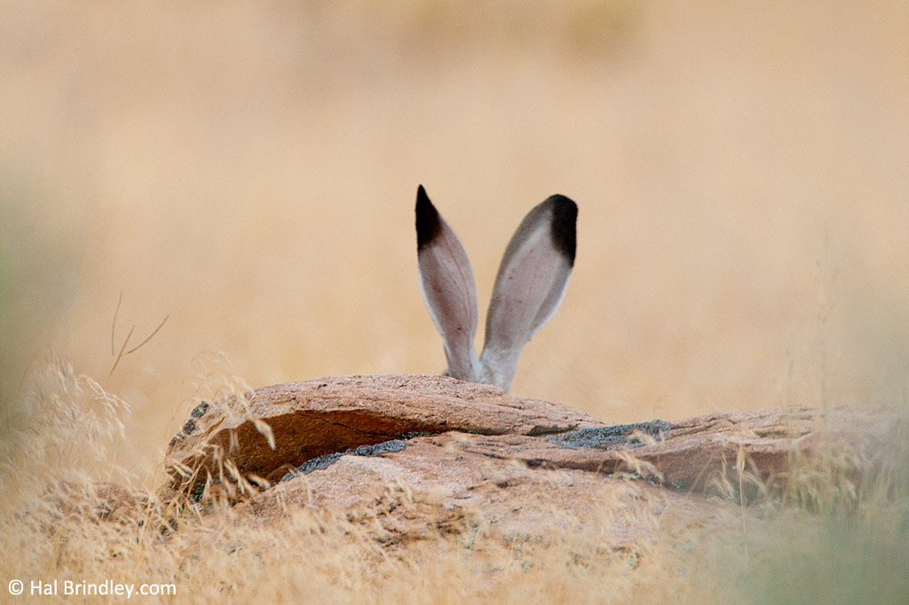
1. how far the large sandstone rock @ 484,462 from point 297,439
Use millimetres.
roughly 138 mm
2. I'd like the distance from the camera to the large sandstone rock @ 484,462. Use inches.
36.8 in.
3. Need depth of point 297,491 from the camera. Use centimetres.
92.3 cm or so.
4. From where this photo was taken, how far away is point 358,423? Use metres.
About 0.980 m.
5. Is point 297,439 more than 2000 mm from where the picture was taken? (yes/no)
No.
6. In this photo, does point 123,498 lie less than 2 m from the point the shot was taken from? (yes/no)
Yes.
